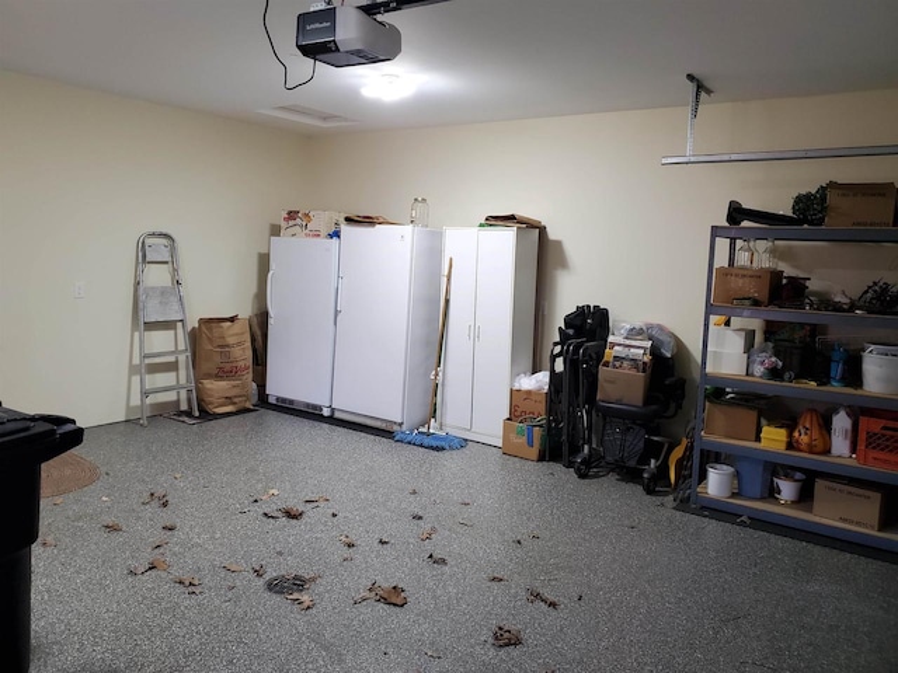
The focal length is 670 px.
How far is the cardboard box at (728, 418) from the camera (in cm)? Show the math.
Opposite edges: (704, 418), (760, 424)
Real size ≈ 34.8 cm
Size in the image = sqrt((760 - 704)^2 + (424 - 418)^2) = 56 px
Distance = focal length * real size / size in the image = 670 * 34.8 / 56 = 416.4 cm
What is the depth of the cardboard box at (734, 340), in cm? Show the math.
Opposite edges: (708, 338), (754, 342)
Real size ≈ 28.3 cm
Size in the image = sqrt((754 - 708)^2 + (342 - 338)^2) = 46 px
Distance = focal length * real size / size in the image = 670 * 28.3 / 46 = 412.2 cm
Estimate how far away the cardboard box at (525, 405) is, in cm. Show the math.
Opposite edges: (509, 404), (546, 404)
Real size ≈ 28.7 cm
Size in the image = 546 - 509 = 37 px
Distance = focal length * real size / size in the image = 670 * 28.7 / 37 = 519.7 cm
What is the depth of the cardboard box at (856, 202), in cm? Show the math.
Opposite edges: (826, 204), (897, 205)
Real size ≈ 39.8 cm
Size in the image = sqrt((897 - 826)^2 + (205 - 204)^2) = 71 px
Distance = focal length * real size / size in the image = 670 * 39.8 / 71 = 375.6 cm
